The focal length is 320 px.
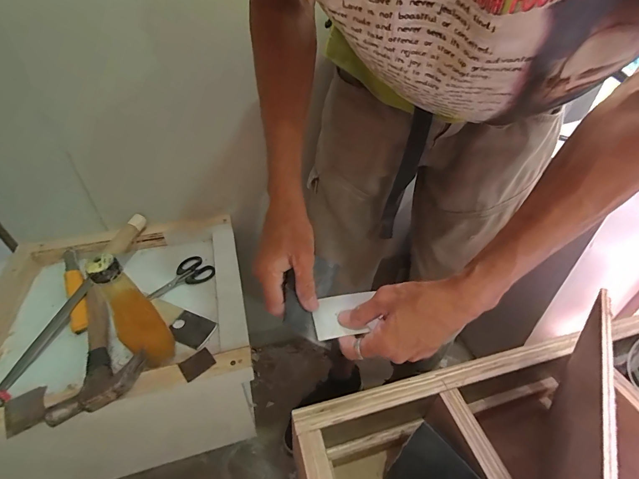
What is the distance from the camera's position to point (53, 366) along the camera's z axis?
46.2 cm

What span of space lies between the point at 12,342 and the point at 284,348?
654 mm

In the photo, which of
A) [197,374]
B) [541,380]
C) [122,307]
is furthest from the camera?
[541,380]

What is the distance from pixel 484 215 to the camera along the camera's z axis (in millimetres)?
443

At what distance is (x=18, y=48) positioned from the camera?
1.360 ft

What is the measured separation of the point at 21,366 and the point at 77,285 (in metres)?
0.131

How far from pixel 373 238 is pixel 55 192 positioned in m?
0.572

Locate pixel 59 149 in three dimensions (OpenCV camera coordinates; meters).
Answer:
(-0.442, -0.154, 0.544)

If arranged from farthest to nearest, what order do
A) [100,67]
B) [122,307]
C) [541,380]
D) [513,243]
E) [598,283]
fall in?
[598,283] → [541,380] → [100,67] → [122,307] → [513,243]

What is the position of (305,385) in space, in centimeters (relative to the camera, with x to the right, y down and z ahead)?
(-4.1, 41.0, 90.1)

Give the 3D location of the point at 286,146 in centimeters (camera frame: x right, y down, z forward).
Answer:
(-3.7, -10.5, 35.9)

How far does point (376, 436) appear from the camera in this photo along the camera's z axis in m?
0.559

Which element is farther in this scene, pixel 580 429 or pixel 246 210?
pixel 246 210

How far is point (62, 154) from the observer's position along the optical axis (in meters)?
0.554

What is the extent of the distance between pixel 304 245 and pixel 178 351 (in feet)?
0.873

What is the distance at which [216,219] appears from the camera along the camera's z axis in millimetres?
655

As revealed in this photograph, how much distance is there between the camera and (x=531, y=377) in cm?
65.2

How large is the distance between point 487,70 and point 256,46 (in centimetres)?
26.9

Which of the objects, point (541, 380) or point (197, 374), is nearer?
point (197, 374)

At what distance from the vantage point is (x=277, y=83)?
0.363 metres

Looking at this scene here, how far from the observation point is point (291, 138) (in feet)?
1.184

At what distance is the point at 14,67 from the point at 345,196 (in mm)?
475
